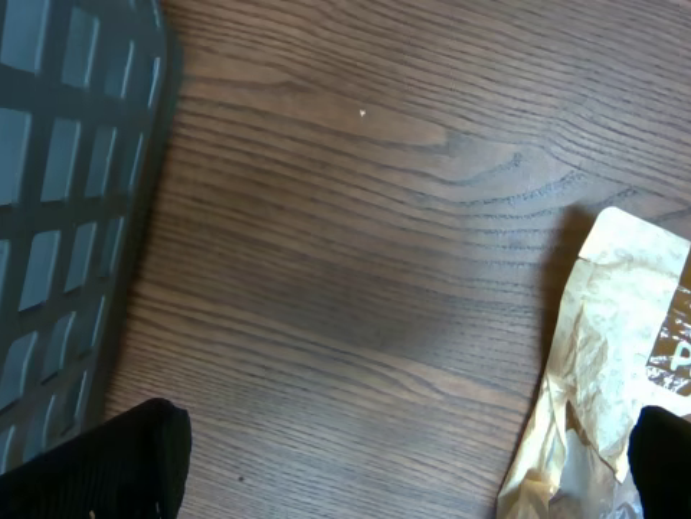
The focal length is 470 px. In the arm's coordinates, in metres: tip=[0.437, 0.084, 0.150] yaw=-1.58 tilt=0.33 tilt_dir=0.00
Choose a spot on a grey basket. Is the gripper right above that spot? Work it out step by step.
Grey basket: at (62, 67)
Spot straight below the gripper: (403, 286)
Offset right in the image ≈ -0.100 m
Offset up in the image ≈ 0.083 m
Image right, in the arm's axes = (cos(yaw), sin(yaw)) = (cos(-1.58), sin(-1.58)) = (-0.009, -1.000)
Image up, in the arm's axes = (-sin(yaw), cos(yaw)) = (1.000, -0.009)
Move = offset right × image right + offset up × image up = -0.100 × (-0.009, -1.000) + 0.083 × (1.000, -0.009) = (0.084, 0.099) m
Goal = tip + move = (0.437, 0.084) + (0.084, 0.099) = (0.521, 0.183) m
Length of the move = √(0.084² + 0.099²) = 0.130 m
Lined up (within 0.02 m)? 0.130 ≥ 0.02, so no
